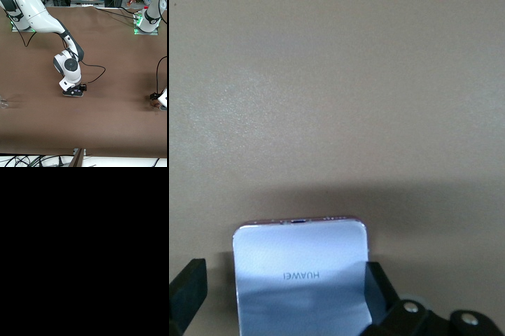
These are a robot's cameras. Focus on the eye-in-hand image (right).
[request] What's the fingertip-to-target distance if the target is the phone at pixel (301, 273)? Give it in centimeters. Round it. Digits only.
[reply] 2
